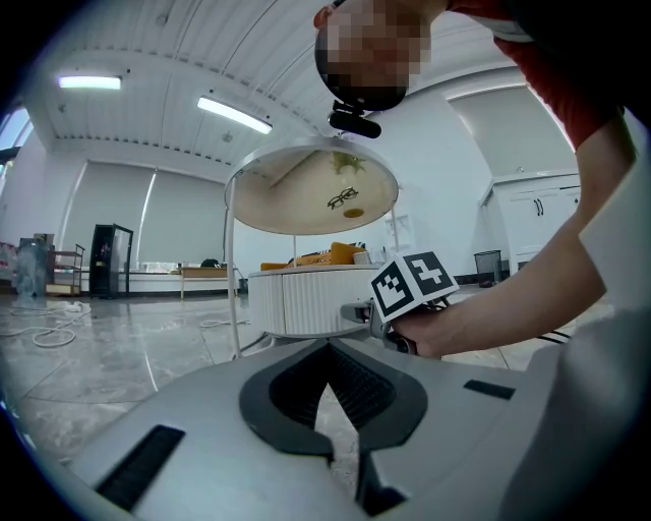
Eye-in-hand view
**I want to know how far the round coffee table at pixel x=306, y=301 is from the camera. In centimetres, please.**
30.3

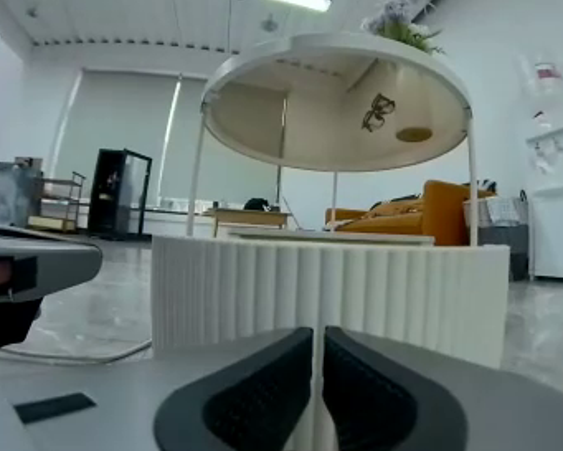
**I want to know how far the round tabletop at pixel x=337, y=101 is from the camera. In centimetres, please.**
44.9

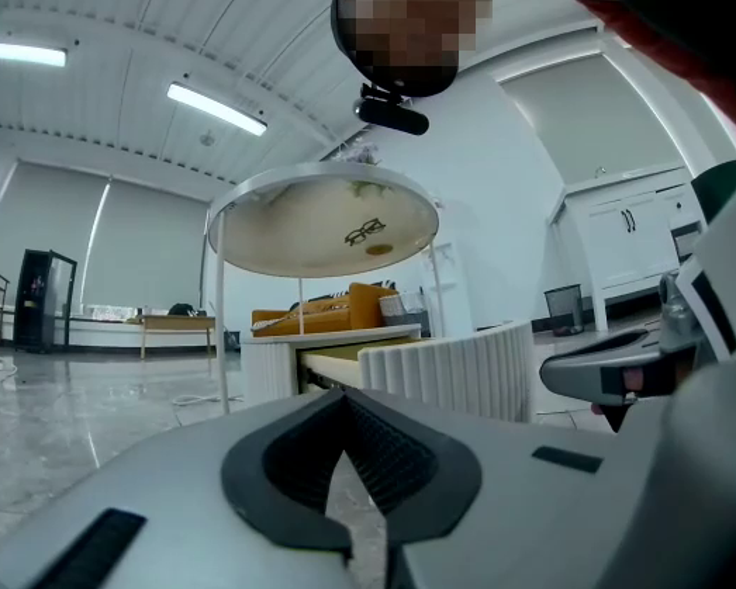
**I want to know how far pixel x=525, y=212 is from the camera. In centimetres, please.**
146.4

